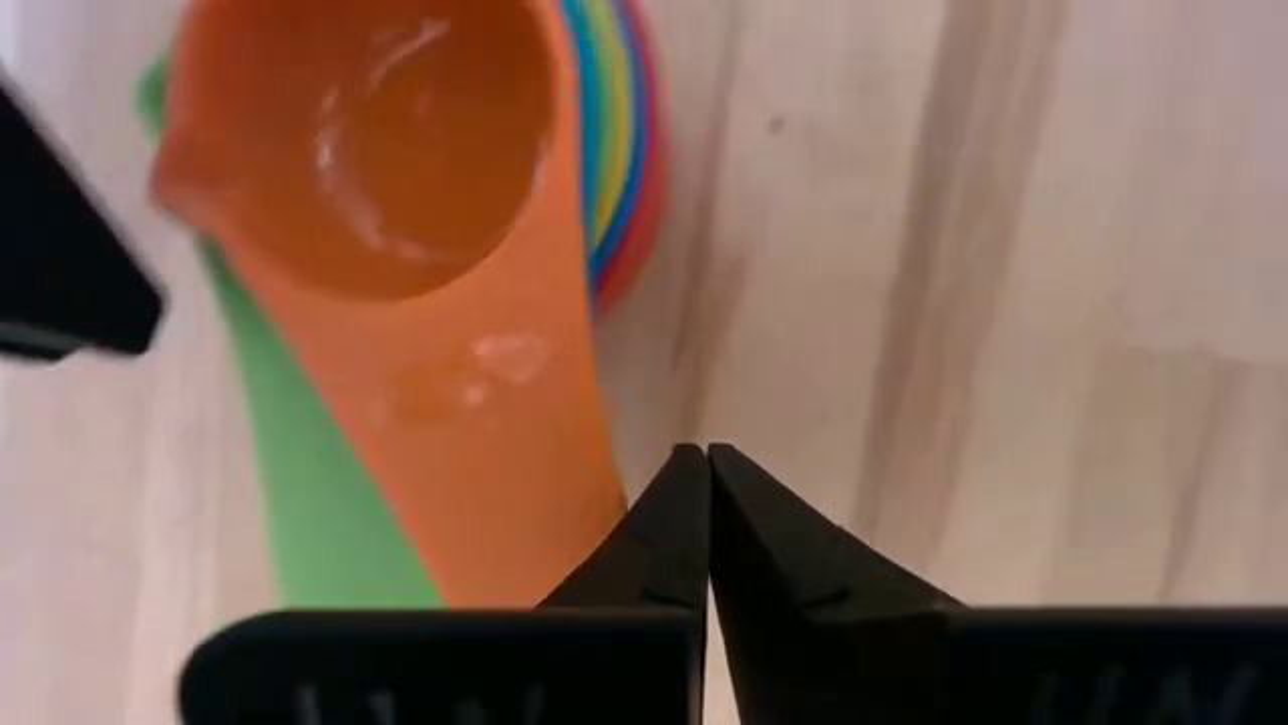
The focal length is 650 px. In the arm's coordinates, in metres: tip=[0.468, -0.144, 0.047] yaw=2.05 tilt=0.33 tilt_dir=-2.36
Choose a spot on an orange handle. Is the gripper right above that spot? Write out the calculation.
Orange handle: at (606, 484)
Where the gripper would land: (712, 442)
Gap right in the picture ≈ -0.015 m
Gap up in the picture ≈ 0.002 m
Picture right, in the arm's axes = (cos(yaw), sin(yaw)) = (cos(2.05), sin(2.05)) = (-0.461, 0.887)
Picture up, in the arm's axes = (-sin(yaw), cos(yaw)) = (-0.887, -0.461)
Move = gap right · picture right + gap up · picture up = -0.015 · (-0.461, 0.887) + 0.002 · (-0.887, -0.461) = (0.005, -0.014) m
Goal = tip + move = (0.468, -0.144) + (0.005, -0.014) = (0.473, -0.158) m
Distance to move = √(0.005² + (-0.014)²) = 0.015 m
Lined up (within 0.02 m)? 0.015 < 0.02, so yes
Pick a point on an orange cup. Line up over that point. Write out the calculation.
Orange cup: at (385, 141)
Where the gripper would land: (712, 442)
Gap right in the picture ≈ -0.055 m
Gap up in the picture ≈ 0.058 m
Picture right, in the arm's axes = (cos(yaw), sin(yaw)) = (cos(2.05), sin(2.05)) = (-0.461, 0.887)
Picture up, in the arm's axes = (-sin(yaw), cos(yaw)) = (-0.887, -0.461)
Move = gap right · picture right + gap up · picture up = -0.055 · (-0.461, 0.887) + 0.058 · (-0.887, -0.461) = (-0.026, -0.076) m
Goal = tip + move = (0.468, -0.144) + (-0.026, -0.076) = (0.442, -0.220) m
Distance to move = √((-0.026)² + (-0.076)²) = 0.080 m
Lined up to begin with (within 0.02 m)? 0.080 ≥ 0.02, so no
